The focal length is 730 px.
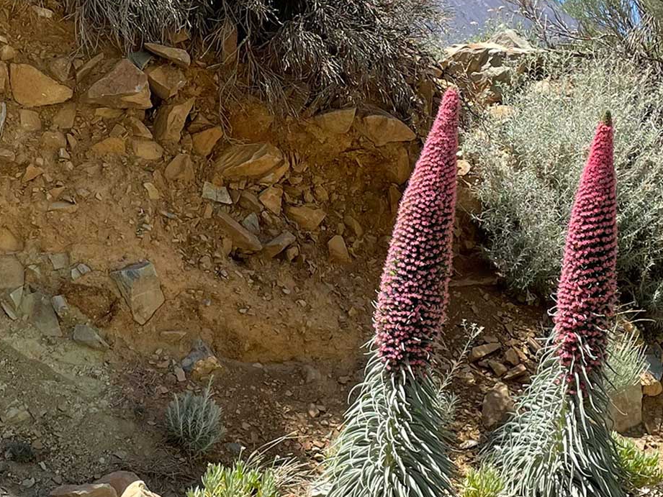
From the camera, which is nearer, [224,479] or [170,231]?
[224,479]

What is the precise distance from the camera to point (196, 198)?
185 inches

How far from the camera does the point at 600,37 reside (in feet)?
24.2

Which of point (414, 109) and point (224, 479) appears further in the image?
point (414, 109)

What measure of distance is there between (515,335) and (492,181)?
3.85 feet

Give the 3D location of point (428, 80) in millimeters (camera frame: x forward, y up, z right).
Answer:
(5942, 1368, 793)

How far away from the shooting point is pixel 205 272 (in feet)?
14.9

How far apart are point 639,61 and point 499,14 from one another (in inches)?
99.3

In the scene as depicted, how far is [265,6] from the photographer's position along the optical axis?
4.85 metres

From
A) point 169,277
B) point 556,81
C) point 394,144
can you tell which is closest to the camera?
point 169,277

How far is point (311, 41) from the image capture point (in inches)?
191

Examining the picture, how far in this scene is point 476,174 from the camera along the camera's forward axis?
5.71 m

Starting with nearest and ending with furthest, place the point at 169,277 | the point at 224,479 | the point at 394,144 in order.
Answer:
the point at 224,479
the point at 169,277
the point at 394,144

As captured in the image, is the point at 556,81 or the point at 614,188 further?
the point at 556,81

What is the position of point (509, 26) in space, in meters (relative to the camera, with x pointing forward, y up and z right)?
(8.68, 2.66, 2.13)

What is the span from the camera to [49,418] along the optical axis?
11.9 ft

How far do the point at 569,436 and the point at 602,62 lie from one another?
163 inches

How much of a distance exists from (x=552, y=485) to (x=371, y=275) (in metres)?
2.02

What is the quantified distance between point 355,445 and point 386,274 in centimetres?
81

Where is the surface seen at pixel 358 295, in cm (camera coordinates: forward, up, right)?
(504, -33, 18)

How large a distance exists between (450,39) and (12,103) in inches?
168

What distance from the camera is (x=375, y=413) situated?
330 cm

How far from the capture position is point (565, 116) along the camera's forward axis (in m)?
5.64
